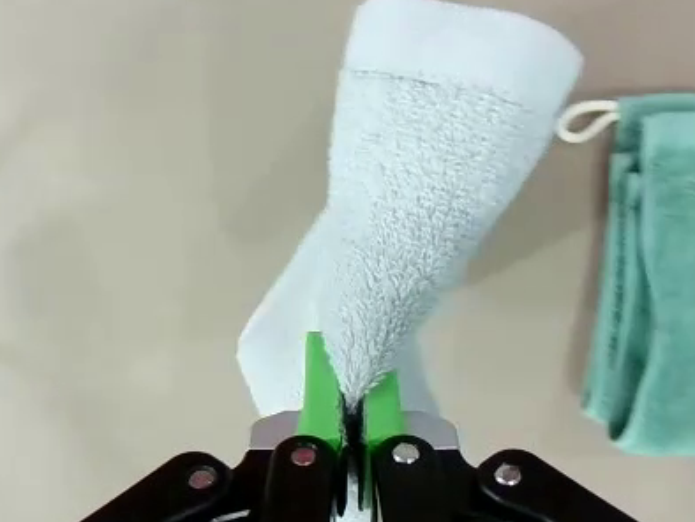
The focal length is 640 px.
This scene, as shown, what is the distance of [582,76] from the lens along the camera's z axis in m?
0.31

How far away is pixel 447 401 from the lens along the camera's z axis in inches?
14.73

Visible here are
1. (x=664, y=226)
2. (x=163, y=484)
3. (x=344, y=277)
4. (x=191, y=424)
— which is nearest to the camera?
(x=163, y=484)

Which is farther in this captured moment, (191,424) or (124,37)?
(191,424)

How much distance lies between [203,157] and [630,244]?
0.25 metres

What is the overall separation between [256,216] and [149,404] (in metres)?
0.17

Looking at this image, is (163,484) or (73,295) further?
(73,295)

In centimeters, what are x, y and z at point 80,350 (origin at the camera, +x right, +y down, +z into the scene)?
(-19.8, 6.8, 44.4)

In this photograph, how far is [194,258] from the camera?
39.6cm

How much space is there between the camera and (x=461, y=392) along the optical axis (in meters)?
0.37

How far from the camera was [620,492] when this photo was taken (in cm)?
35.9

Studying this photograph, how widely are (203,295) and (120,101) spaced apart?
0.14m

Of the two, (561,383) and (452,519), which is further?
(561,383)

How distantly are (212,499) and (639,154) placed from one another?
0.28 meters

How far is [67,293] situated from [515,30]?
1.266 feet

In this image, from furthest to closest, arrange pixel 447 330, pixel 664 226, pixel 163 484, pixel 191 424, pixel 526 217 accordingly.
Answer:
pixel 191 424
pixel 447 330
pixel 526 217
pixel 664 226
pixel 163 484

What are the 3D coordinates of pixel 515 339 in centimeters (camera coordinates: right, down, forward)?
(9.6, 4.5, 35.3)

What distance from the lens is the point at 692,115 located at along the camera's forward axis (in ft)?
0.93

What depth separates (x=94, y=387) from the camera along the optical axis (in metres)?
0.45

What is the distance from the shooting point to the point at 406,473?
10.4 centimetres

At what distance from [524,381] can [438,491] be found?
0.903 ft

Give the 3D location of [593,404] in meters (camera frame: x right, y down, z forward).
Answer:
(0.137, 0.081, 0.333)

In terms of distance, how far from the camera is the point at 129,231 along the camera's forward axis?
1.328 ft
